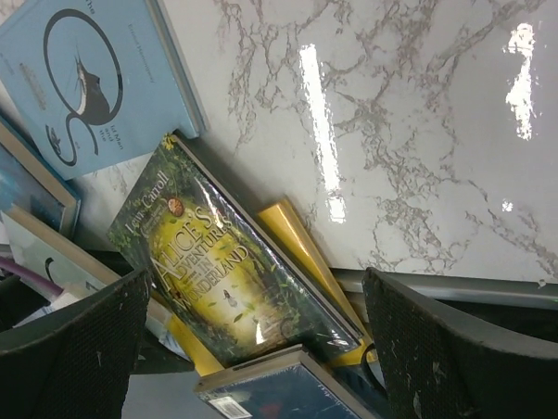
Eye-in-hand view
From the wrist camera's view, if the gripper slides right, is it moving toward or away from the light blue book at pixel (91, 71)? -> away from
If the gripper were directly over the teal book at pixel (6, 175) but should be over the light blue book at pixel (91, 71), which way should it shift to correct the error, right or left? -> right
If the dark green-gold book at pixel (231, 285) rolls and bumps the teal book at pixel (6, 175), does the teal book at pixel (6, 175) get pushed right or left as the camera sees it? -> left
